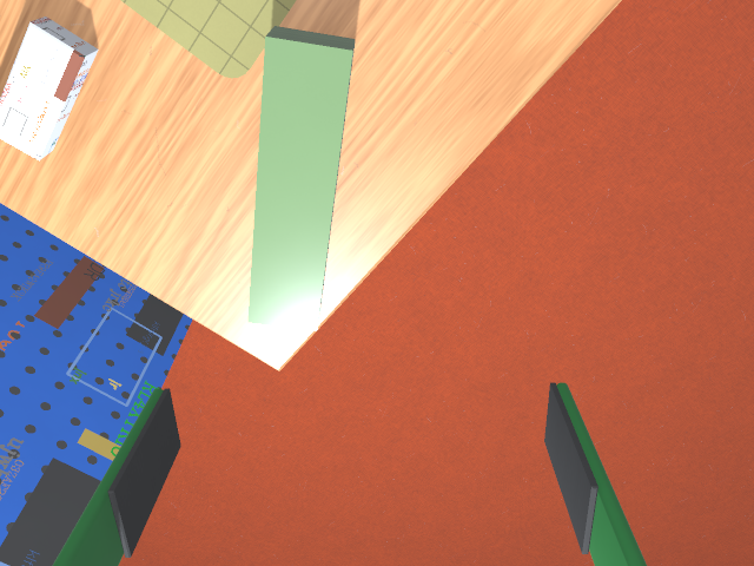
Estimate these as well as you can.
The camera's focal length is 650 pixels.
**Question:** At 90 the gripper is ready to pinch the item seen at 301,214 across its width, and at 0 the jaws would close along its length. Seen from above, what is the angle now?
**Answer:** 79 degrees

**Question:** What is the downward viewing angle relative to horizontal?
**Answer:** 59 degrees

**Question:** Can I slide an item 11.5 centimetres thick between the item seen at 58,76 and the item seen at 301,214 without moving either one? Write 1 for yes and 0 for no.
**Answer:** 0

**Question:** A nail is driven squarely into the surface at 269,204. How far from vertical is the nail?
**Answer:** 0 degrees

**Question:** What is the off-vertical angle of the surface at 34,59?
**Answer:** 90 degrees

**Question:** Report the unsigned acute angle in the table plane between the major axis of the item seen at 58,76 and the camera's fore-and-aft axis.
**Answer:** 34 degrees

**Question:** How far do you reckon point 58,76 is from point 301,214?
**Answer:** 10.9 centimetres

